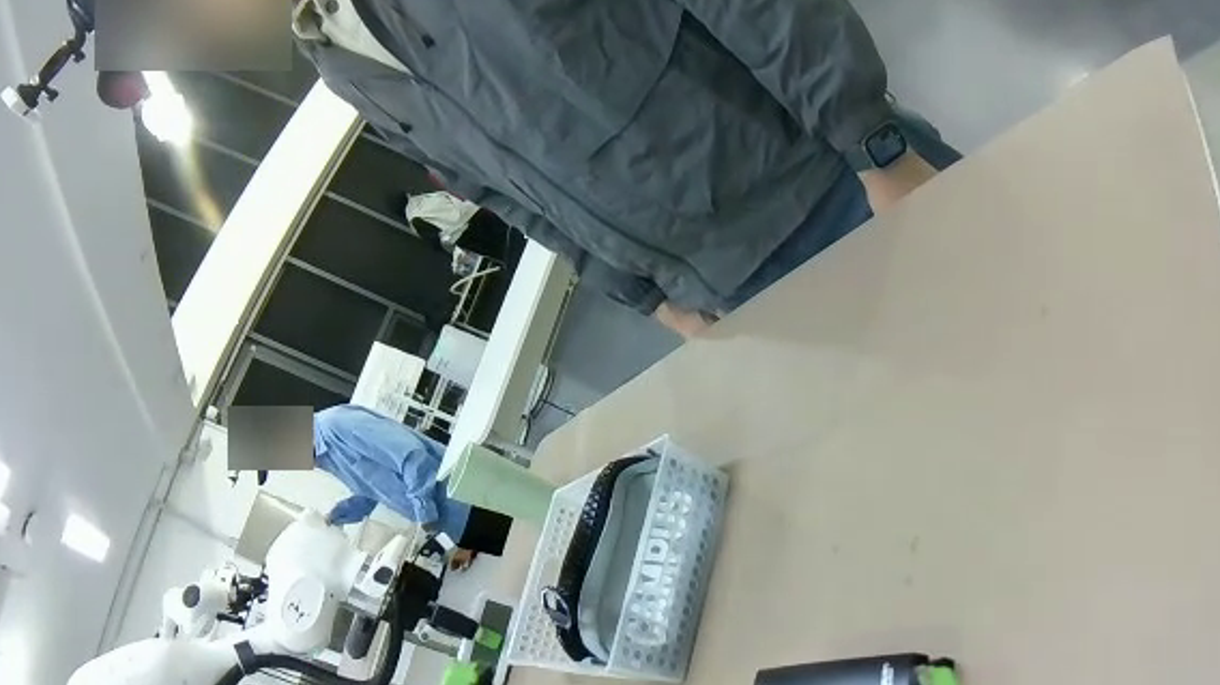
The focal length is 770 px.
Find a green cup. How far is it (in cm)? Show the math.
Position in the image: (486, 479)
Endpoints: (491, 509), (514, 463)
Span in pixels = √((514 - 491)² + (509 - 463)²) = 51 px
True span ≈ 7.4 cm
Distance = focal length · true span / span in pixels = 770 · 7.4 / 51 = 111.7 cm
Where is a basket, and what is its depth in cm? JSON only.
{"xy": [662, 583], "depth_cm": 64.2}
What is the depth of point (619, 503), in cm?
67.6
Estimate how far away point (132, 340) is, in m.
3.390
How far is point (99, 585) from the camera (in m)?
4.020
